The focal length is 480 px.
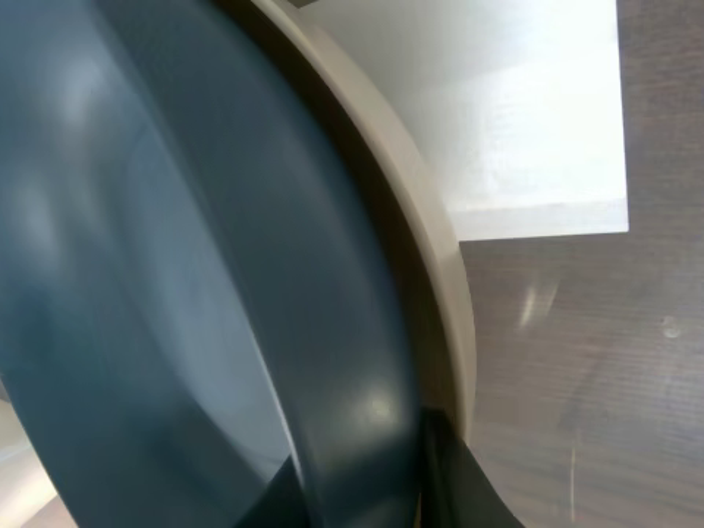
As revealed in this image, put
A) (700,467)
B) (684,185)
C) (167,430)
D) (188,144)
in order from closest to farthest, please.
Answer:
(188,144) → (684,185) → (700,467) → (167,430)

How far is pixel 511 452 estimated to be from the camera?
6.19 inches

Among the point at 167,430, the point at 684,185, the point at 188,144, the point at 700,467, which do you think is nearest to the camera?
the point at 188,144

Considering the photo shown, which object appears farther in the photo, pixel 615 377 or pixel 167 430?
pixel 167 430

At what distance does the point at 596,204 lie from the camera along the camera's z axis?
0.385 feet

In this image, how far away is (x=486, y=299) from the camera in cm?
14.2

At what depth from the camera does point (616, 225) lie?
0.117 meters

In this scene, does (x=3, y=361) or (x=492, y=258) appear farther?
(x=3, y=361)

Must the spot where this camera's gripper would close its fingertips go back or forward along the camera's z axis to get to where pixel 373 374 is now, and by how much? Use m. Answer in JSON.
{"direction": "back", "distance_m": 0.020}

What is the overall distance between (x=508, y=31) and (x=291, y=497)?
0.111 meters

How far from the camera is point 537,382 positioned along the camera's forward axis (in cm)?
14.3

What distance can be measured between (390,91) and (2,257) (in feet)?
0.538

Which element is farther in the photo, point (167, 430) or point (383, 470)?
point (167, 430)

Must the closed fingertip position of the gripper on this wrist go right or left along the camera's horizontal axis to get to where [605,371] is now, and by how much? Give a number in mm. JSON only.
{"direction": "right", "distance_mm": 68}

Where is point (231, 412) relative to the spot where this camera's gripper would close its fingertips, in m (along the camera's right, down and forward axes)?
(-0.048, 0.021, 0.084)

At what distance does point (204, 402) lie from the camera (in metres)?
0.186

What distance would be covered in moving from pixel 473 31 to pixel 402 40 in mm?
19

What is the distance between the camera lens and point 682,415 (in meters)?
0.125

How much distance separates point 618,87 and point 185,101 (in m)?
0.094

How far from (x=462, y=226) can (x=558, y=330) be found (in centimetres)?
4.0

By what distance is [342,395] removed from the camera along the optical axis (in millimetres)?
71

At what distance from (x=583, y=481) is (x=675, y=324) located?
0.202ft

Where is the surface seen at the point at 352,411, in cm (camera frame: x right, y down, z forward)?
(0.0, 2.2, 7.1)

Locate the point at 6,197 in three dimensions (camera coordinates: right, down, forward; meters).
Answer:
(-0.129, -0.025, 0.181)

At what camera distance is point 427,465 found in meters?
0.075

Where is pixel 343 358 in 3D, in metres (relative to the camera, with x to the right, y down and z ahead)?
(-0.001, 0.014, 0.073)

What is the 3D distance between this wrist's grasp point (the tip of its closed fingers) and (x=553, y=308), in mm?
69
